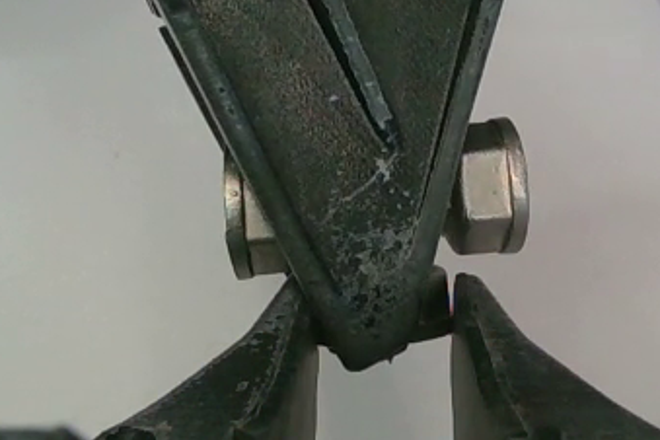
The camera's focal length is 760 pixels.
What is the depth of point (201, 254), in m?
0.378
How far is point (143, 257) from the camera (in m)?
0.361
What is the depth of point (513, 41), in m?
0.610
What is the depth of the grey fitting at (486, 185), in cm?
14.1
